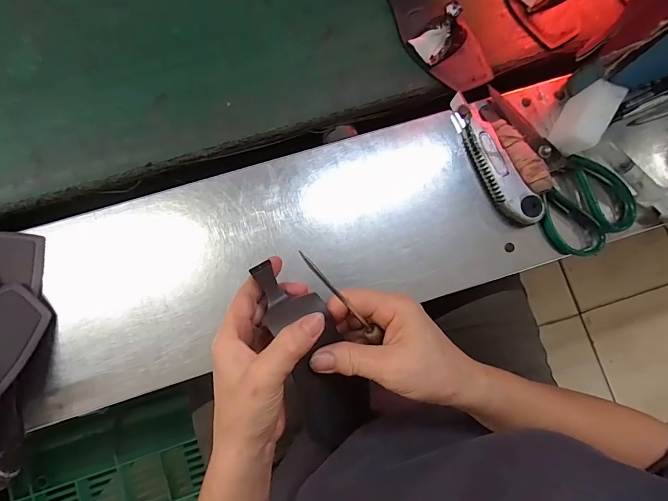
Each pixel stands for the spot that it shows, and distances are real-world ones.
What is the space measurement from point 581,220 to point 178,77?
0.494m

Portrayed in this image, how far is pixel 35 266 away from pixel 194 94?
25.3cm

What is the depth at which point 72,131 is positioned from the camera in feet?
1.372

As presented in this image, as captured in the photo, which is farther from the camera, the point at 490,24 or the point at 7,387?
the point at 490,24

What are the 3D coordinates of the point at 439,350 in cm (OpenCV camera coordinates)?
(7.4, 7.1, 26.1)

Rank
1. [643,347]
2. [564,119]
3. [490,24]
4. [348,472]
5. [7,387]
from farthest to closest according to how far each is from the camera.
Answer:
[643,347], [490,24], [564,119], [7,387], [348,472]

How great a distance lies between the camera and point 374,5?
452 millimetres

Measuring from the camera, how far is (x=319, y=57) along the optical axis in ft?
1.464

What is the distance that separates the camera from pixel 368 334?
280 millimetres

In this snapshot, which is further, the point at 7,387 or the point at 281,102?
the point at 281,102

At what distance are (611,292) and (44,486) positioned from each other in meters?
1.704

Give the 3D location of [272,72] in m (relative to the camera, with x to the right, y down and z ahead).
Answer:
(-0.075, -0.214, 0.444)

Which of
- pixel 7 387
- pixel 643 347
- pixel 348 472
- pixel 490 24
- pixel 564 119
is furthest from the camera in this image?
pixel 643 347

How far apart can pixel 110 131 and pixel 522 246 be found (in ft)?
1.580

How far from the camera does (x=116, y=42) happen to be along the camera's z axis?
0.448 m

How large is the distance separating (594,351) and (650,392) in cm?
19.3

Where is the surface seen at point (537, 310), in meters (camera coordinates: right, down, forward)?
(0.684, 0.202, 1.238)

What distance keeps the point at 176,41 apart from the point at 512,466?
542mm

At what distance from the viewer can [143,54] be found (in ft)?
1.466

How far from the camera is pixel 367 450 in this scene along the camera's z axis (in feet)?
0.931

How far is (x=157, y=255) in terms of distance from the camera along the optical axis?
0.383 m

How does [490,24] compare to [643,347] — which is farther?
[643,347]

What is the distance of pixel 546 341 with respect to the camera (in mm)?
1229
